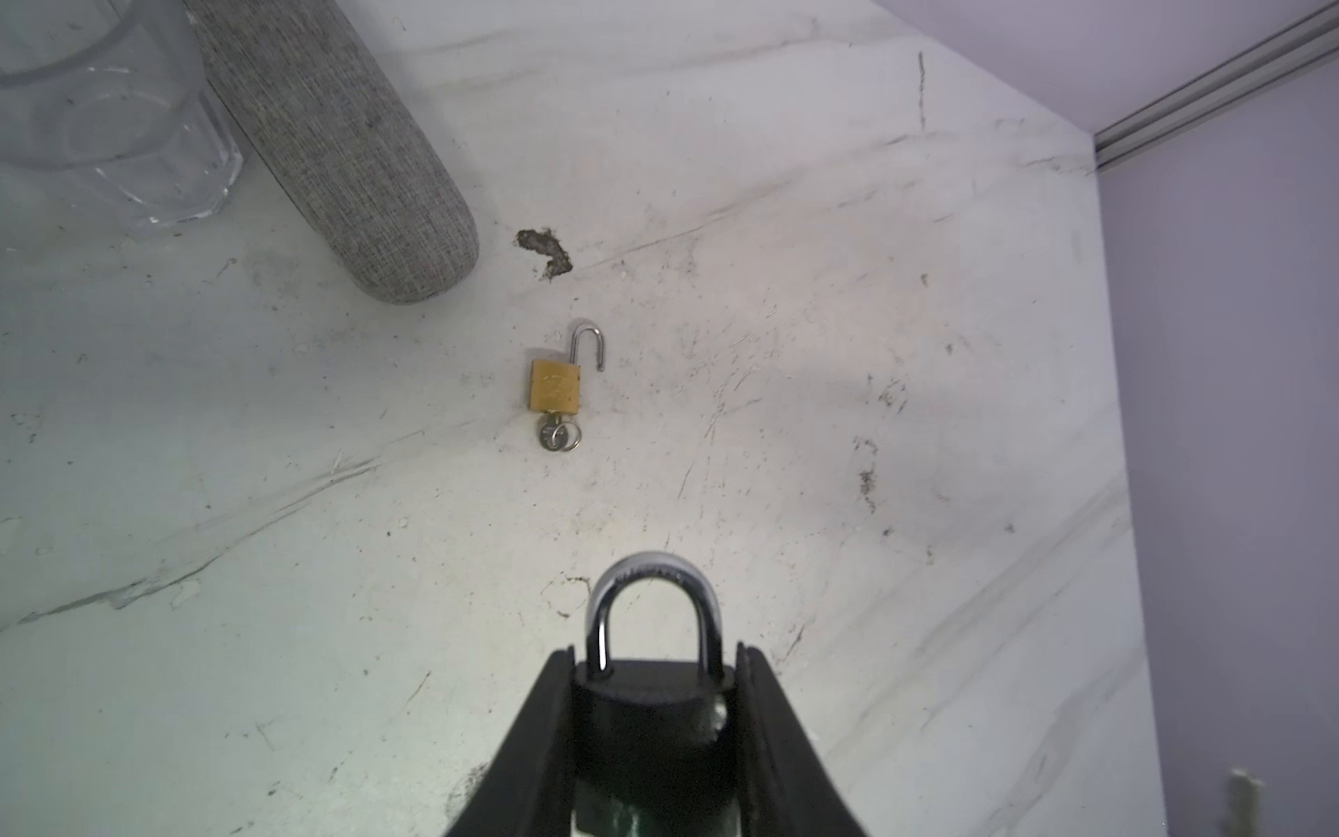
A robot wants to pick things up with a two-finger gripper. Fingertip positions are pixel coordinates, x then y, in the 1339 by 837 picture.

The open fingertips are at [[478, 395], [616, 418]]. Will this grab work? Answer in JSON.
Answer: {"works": true}

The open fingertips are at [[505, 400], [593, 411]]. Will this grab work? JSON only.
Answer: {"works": true}

